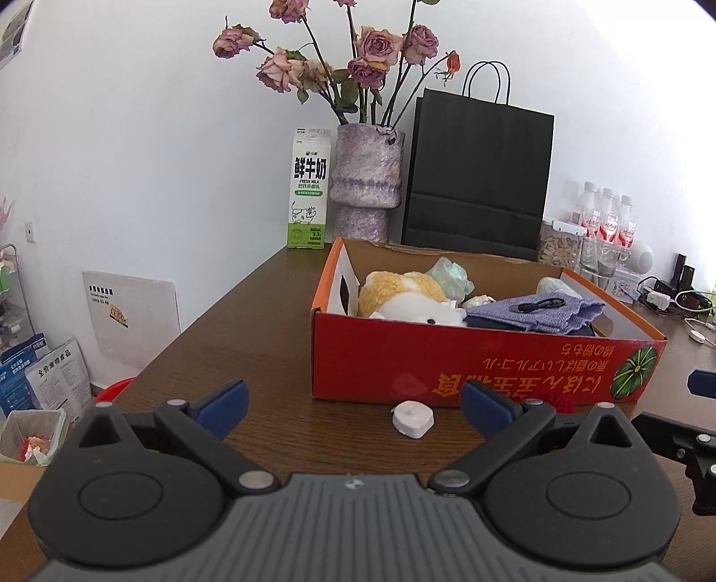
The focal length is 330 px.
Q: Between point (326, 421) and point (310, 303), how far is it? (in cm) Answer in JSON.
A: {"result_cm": 20.3}
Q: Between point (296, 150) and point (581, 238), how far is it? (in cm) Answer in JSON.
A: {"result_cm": 57.7}
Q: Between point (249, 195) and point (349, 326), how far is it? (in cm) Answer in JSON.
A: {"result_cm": 60.6}
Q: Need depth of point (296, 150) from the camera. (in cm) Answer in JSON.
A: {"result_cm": 56.4}
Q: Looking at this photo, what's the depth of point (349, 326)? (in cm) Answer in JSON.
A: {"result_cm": 20.8}
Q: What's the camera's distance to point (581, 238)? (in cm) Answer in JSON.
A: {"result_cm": 54.4}
